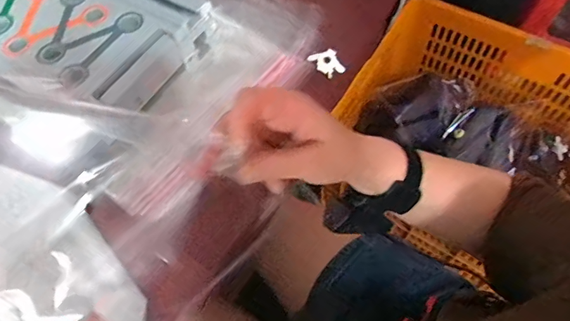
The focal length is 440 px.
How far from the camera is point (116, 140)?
0.57m

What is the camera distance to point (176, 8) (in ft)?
2.06

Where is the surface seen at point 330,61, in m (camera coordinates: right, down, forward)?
(0.065, -0.142, 0.635)

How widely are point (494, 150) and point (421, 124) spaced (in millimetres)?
182

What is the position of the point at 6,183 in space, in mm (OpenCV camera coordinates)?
(-362, 29, 572)

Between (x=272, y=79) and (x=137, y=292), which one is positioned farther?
(x=272, y=79)

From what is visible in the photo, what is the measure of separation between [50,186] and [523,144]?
102.7cm

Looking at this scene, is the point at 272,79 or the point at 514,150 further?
the point at 514,150

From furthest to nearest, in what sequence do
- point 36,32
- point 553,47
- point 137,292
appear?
point 553,47 → point 36,32 → point 137,292

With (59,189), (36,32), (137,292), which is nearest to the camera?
(137,292)

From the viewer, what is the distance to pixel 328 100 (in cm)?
64.9

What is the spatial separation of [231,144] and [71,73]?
15.17 inches

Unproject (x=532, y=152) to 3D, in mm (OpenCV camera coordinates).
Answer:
(612, -20, 1091)

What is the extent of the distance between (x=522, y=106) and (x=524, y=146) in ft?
0.59

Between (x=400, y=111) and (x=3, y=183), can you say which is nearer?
(x=3, y=183)

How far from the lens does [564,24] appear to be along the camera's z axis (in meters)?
1.65

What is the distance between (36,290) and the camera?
1.669 feet

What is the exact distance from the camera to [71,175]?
1.843 feet

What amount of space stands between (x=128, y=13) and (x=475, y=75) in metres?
0.97

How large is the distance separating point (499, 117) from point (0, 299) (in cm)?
104.6

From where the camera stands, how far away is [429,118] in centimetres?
117.9

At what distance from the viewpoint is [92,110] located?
0.56 metres
